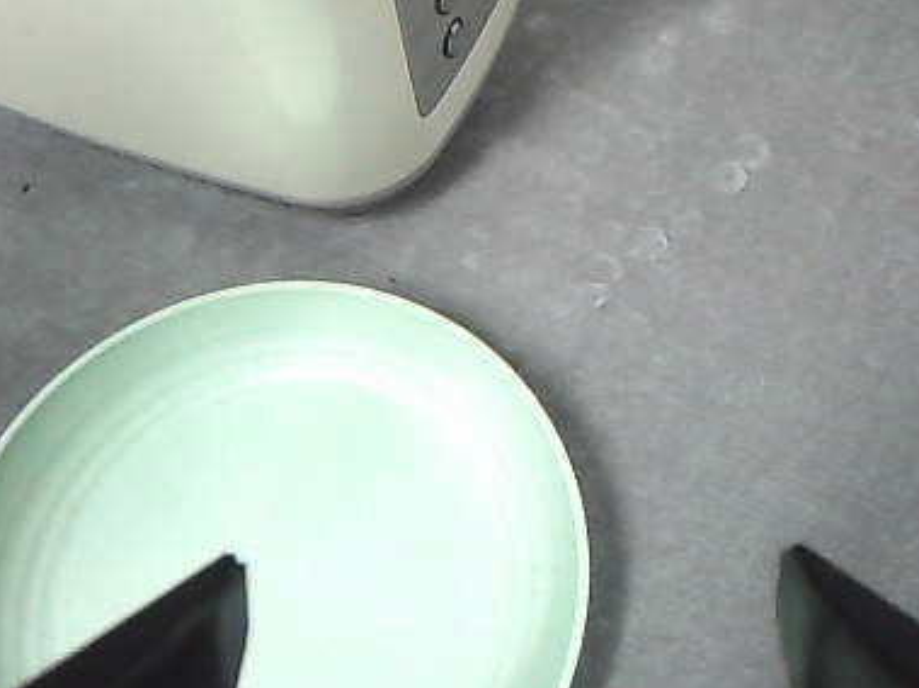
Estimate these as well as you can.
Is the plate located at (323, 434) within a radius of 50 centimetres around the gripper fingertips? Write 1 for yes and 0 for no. 1
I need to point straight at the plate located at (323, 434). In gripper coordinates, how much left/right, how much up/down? 6.6 centimetres to the left / 10.1 centimetres down
